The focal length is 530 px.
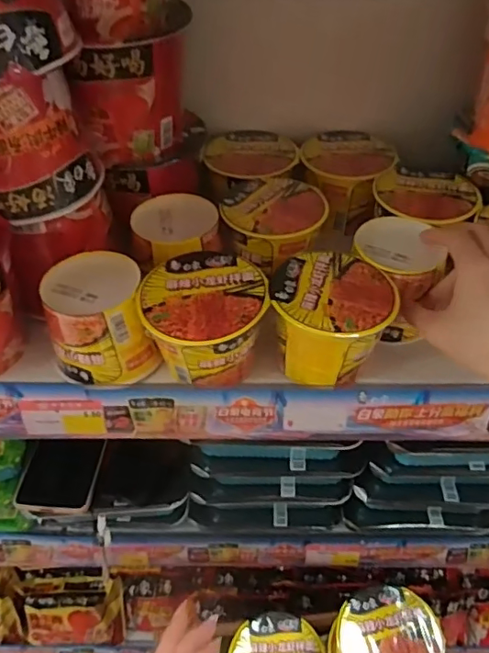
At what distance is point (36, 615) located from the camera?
85.6 centimetres

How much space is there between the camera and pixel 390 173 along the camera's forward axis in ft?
1.773

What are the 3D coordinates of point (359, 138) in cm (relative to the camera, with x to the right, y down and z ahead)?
(12.8, -20.4, 59.6)

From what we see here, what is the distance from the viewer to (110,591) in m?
0.858

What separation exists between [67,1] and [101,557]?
0.589 metres

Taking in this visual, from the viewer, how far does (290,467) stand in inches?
20.69

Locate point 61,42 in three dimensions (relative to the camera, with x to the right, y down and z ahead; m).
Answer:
(-0.123, -0.190, 0.380)

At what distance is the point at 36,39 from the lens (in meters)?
0.363

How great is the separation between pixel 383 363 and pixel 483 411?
0.093 metres

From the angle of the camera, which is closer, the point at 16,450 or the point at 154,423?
the point at 154,423

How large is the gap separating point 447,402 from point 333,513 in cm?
24.8

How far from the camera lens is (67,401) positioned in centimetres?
44.2

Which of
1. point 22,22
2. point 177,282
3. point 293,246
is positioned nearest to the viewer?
point 22,22

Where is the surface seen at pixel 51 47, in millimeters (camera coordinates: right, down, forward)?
(-127, -184, 374)

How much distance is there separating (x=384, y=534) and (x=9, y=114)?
1.924 ft

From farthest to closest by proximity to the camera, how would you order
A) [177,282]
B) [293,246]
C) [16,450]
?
[16,450]
[293,246]
[177,282]

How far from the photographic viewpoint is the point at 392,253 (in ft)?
1.501

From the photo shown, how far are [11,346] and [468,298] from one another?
36.4 cm

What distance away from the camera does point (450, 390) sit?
42.9 centimetres

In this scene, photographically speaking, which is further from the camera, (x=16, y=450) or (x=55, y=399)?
(x=16, y=450)

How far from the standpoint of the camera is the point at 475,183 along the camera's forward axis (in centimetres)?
52.5

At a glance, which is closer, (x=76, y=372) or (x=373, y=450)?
(x=76, y=372)

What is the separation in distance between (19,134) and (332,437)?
0.338 m
